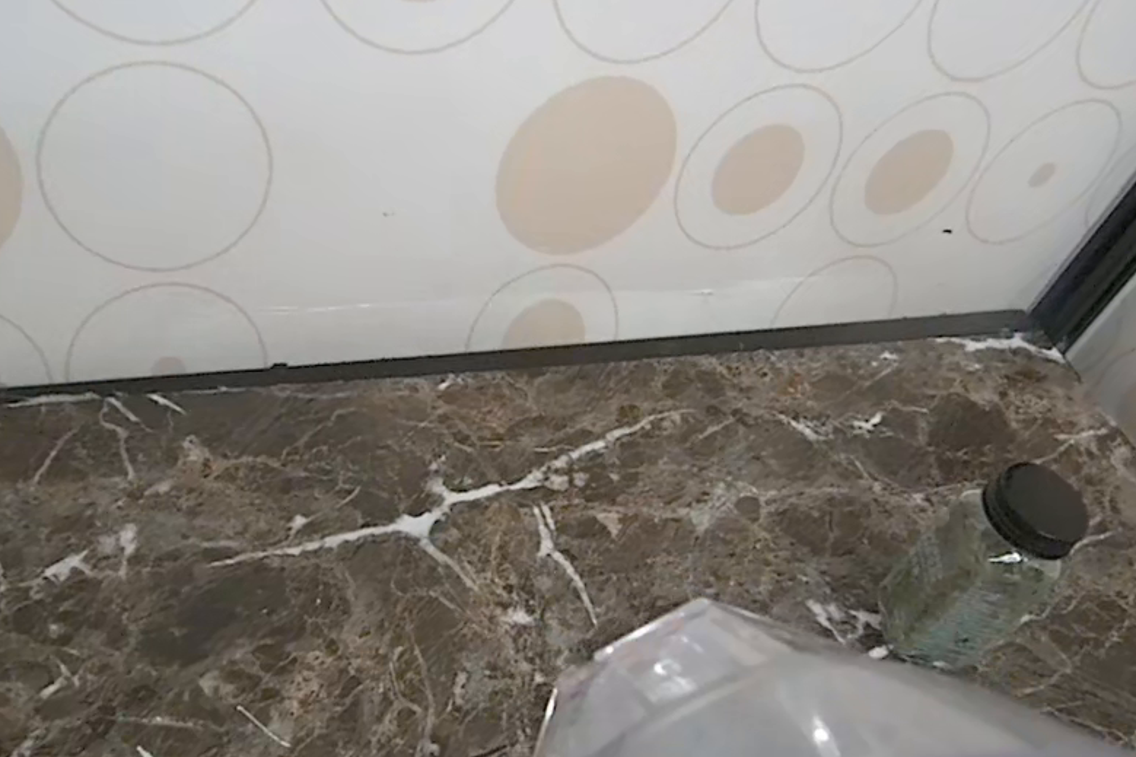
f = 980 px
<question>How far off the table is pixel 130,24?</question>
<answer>Around 16.1cm.</answer>
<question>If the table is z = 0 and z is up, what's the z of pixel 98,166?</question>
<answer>Around 9.7cm.</answer>
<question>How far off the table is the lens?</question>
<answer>Around 38.9cm.</answer>
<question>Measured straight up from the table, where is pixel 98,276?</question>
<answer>Around 4.0cm.</answer>
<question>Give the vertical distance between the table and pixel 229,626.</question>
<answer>Around 0.0cm.</answer>
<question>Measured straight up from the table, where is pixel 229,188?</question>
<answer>Around 8.5cm.</answer>
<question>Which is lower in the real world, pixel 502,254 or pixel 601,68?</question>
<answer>Pixel 502,254.</answer>
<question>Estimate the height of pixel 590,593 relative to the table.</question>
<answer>Around 0.0cm.</answer>
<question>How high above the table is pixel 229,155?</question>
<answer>Around 10.2cm.</answer>
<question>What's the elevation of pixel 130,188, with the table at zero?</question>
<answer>Around 8.6cm.</answer>
